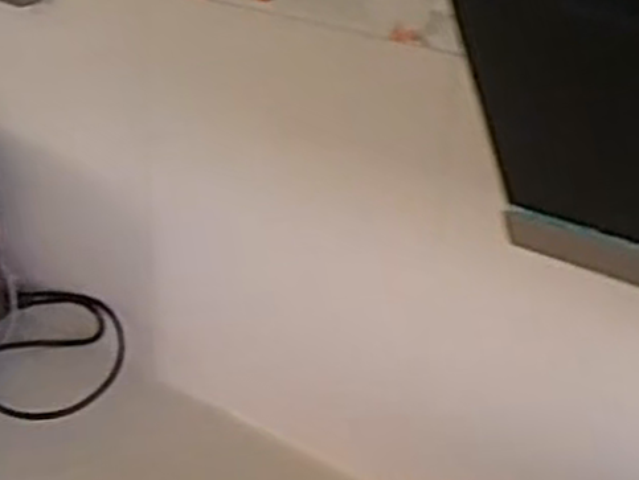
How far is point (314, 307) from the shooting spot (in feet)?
3.194

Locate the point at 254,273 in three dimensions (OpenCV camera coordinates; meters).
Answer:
(-0.062, 0.031, 0.985)

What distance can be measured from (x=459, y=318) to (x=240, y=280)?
0.216 meters

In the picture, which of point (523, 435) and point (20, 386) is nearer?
point (523, 435)

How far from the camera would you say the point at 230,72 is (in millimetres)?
896

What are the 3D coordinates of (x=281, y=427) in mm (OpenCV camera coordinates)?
(-39, 182, 1035)

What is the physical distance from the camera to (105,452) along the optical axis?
1020 millimetres

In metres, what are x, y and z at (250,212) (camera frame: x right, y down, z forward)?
(-0.064, -0.026, 0.960)

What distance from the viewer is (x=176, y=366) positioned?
1.051 meters

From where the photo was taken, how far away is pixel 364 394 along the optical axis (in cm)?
98.2

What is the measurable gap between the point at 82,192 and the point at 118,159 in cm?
6.3

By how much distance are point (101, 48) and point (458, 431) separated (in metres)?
0.471

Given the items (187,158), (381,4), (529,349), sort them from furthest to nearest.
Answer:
(187,158) > (529,349) > (381,4)

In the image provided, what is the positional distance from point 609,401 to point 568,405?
0.123 ft

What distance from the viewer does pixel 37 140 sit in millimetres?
1029

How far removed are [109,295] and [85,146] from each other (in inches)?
6.18

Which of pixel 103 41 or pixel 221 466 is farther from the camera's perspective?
pixel 221 466

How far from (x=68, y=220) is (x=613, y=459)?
21.59 inches

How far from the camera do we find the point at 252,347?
1016 mm

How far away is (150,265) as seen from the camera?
1.018 meters

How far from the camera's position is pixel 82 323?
3.824 feet

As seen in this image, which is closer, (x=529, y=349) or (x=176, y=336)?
(x=529, y=349)

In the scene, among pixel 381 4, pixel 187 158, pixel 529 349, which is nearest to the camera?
pixel 381 4
